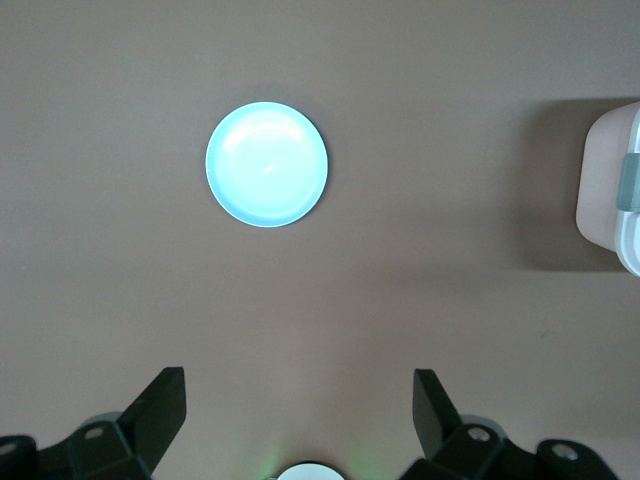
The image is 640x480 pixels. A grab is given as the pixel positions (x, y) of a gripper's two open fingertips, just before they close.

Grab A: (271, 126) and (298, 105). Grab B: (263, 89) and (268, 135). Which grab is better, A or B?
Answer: B

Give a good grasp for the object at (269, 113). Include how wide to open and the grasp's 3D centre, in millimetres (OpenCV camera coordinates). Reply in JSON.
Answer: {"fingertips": [[262, 97], [264, 126]], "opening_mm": 43, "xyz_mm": [-90, -198, 580]}

